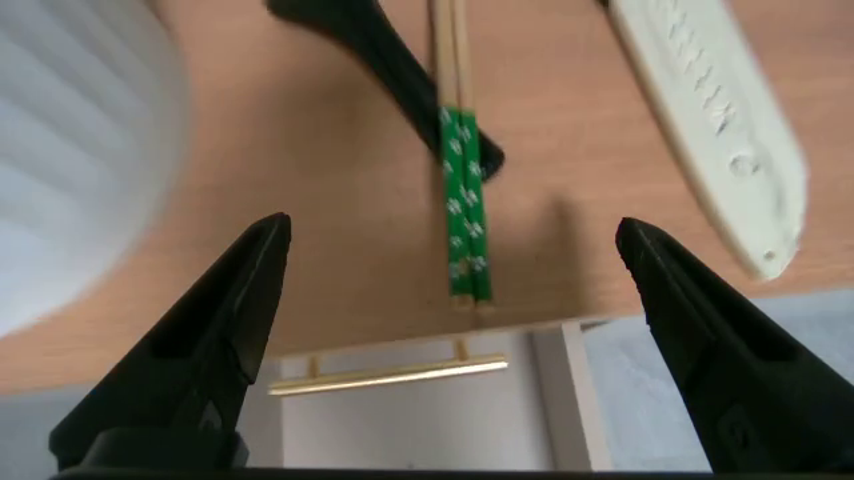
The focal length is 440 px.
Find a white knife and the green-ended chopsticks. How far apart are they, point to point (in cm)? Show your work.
White knife: at (707, 106), depth ~ 16.6 cm
Green-ended chopsticks: at (461, 200), depth ~ 15.0 cm
Gap in the image plane ~ 10.4 cm
Depth gap = 16.6 - 15.0 = 1.6 cm
Total distance = sqrt(gap in the image plane**2 + depth gap**2) = sqrt(10.4**2 + 1.6**2) = 10.5 cm
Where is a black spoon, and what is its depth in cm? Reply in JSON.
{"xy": [379, 62], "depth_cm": 17.1}
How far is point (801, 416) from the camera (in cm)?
6.5
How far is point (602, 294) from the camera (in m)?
0.143
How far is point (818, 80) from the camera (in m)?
0.169
